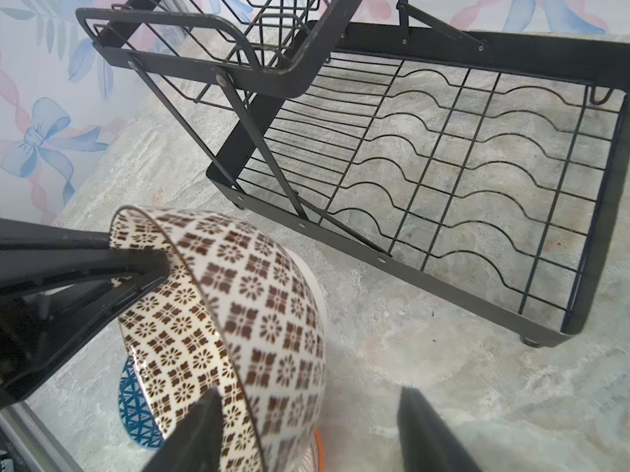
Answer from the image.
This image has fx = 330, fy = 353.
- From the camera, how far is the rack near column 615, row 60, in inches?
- 12.8 in
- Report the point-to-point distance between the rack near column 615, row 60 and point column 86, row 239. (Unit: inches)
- 18.7 in
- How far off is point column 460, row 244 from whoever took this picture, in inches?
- 13.8 in
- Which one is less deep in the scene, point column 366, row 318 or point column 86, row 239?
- point column 86, row 239
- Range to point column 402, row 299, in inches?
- 13.9 in
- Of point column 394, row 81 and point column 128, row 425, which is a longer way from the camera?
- point column 394, row 81
